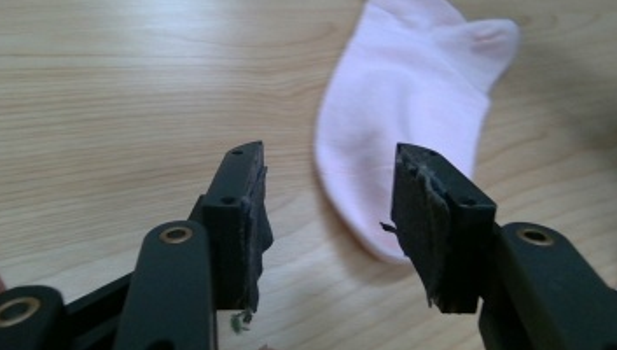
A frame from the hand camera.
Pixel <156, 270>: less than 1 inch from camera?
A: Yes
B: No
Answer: B: No
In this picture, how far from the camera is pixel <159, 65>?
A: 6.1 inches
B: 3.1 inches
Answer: A: 6.1 inches
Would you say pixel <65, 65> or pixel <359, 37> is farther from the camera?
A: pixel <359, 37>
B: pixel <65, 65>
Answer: A: pixel <359, 37>
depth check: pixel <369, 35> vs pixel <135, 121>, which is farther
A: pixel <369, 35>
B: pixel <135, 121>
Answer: A: pixel <369, 35>
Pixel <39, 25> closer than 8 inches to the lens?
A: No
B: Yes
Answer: B: Yes
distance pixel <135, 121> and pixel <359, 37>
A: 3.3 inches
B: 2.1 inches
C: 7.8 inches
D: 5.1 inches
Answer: D: 5.1 inches
